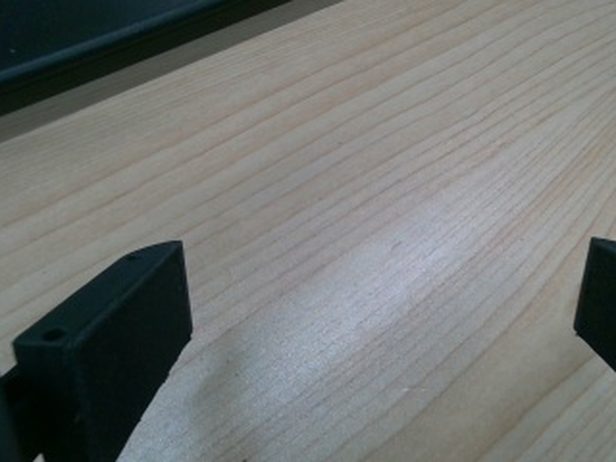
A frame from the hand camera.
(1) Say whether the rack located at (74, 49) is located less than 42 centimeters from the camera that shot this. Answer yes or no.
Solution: Yes
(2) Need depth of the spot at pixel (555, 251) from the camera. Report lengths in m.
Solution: Approximately 0.136 meters
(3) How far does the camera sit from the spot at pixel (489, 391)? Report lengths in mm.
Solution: Approximately 114 millimeters
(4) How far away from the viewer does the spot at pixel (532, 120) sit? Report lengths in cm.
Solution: Approximately 16.5 centimeters
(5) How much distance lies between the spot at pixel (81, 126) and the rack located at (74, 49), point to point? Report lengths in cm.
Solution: Approximately 3.6 centimeters
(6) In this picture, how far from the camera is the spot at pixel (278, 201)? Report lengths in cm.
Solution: Approximately 14.7 centimeters
